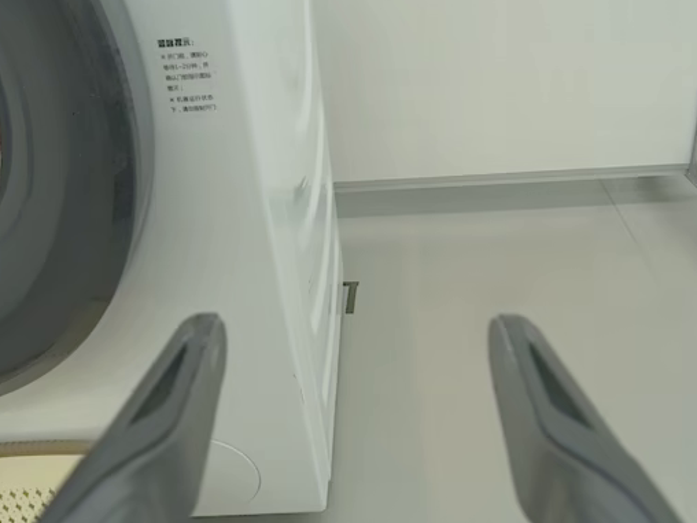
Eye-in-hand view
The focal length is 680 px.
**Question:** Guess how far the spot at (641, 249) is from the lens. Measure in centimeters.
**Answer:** 97.7 cm.

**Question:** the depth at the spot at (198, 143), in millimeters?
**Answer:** 411 mm.

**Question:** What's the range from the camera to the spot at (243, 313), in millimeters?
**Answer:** 481 mm.

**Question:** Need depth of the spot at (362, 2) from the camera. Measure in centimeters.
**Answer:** 92.6 cm.

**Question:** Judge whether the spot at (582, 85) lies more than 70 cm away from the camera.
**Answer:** Yes.

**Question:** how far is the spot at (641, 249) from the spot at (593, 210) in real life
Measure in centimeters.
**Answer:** 12.6 cm.

